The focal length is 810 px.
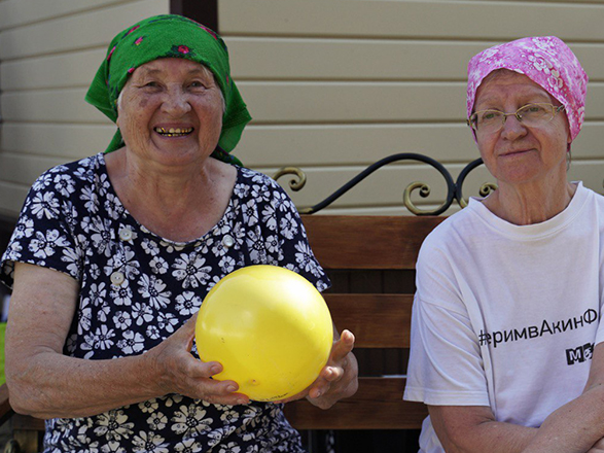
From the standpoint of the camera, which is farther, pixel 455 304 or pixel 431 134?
pixel 431 134

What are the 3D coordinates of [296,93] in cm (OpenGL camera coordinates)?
(-2, 63, -380)

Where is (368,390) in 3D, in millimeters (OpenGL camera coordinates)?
(223, -546, -2682)

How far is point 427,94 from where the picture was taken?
3.99 m

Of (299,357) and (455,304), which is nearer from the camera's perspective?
(299,357)

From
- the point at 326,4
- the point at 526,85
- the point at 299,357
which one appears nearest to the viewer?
the point at 299,357

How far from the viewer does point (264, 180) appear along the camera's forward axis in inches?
93.2

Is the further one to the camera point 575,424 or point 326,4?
point 326,4

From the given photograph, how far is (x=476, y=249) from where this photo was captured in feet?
7.27

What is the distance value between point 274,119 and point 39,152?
2.39 m

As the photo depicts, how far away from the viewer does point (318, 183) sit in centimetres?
388

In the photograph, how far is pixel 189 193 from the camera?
2.28m

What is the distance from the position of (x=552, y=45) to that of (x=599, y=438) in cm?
102

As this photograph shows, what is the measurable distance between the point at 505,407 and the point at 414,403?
0.60 meters

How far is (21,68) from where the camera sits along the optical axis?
19.2 ft

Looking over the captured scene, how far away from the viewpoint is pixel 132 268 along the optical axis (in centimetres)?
215

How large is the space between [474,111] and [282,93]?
5.58 feet

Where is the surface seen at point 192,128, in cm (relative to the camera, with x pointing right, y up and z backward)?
(-29, 26, -217)

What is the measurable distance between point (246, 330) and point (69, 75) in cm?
378

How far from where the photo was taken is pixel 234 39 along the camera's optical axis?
367 centimetres

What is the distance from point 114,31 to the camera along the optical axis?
175 inches

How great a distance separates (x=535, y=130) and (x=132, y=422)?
129cm

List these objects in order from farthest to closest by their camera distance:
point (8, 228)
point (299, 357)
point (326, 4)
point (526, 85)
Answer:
1. point (8, 228)
2. point (326, 4)
3. point (526, 85)
4. point (299, 357)
